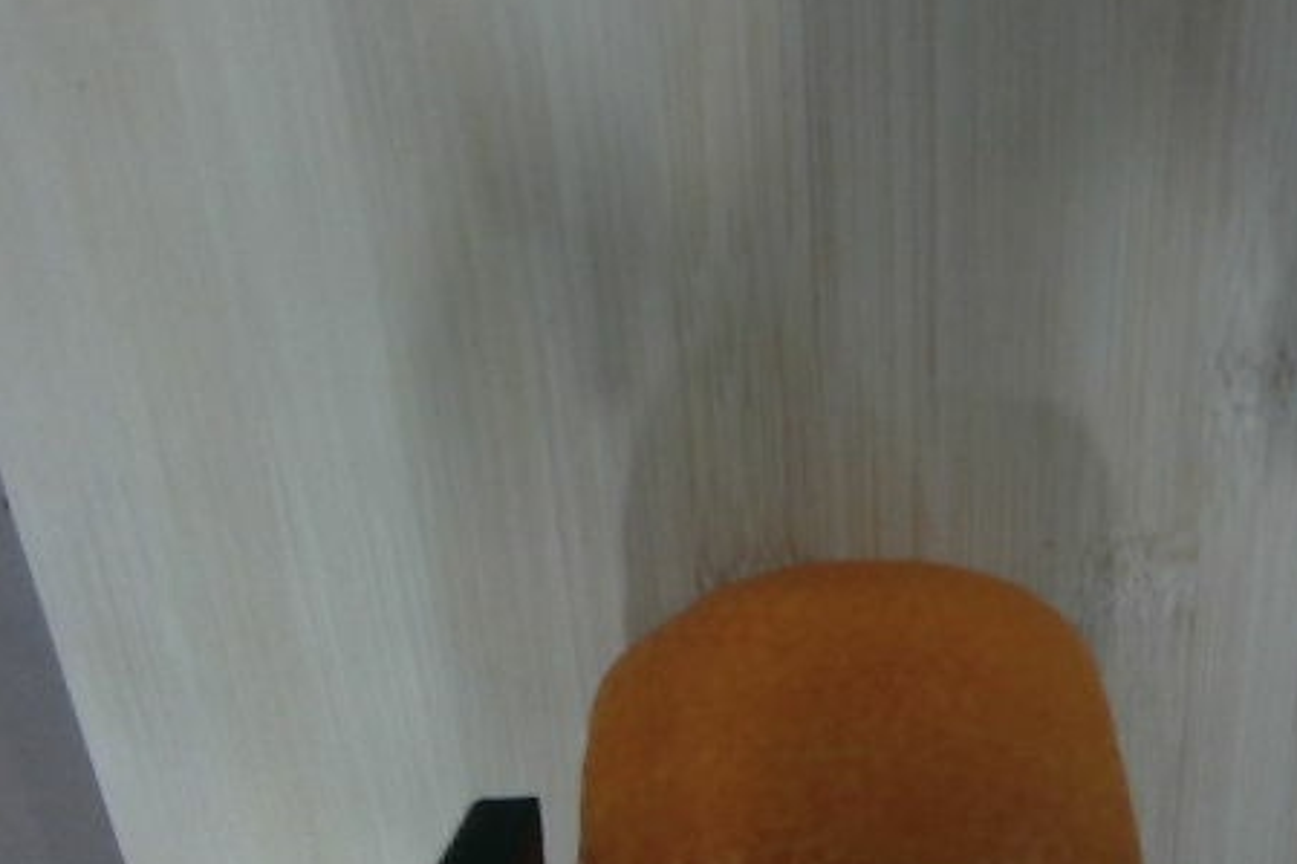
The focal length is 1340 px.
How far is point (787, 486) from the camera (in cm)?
18.7
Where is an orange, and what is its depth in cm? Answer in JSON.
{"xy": [859, 830], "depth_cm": 14.0}
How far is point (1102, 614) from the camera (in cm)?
20.2
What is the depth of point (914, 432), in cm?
18.6
